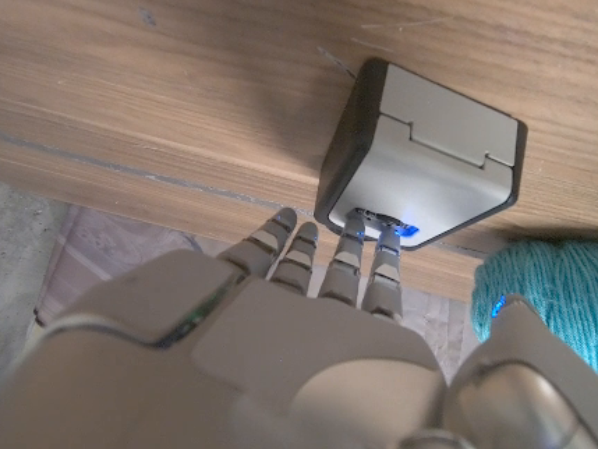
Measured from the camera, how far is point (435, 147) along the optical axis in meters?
0.123

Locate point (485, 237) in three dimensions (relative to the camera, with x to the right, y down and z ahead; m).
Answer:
(0.177, 0.012, 0.266)

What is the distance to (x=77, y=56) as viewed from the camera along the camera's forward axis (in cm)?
21.4

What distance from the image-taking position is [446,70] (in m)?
0.127

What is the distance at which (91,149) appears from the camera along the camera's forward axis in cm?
35.8

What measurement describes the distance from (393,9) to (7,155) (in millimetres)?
531

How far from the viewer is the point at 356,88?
14.7 centimetres

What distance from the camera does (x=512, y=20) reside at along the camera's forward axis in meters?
0.100

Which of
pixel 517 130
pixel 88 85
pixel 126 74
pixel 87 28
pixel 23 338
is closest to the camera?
pixel 517 130

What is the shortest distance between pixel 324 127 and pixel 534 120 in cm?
11.6

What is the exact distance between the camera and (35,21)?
7.75 inches

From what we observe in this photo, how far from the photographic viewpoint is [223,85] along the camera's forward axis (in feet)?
0.630

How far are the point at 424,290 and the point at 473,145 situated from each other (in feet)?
1.549

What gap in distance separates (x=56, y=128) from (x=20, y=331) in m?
0.587

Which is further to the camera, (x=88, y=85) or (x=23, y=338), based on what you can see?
(x=23, y=338)

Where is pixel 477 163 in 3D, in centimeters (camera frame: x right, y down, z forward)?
(7.8, -2.5, 12.4)

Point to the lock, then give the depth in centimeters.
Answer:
(423, 155), 12.1 centimeters

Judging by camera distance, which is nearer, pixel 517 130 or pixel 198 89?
pixel 517 130
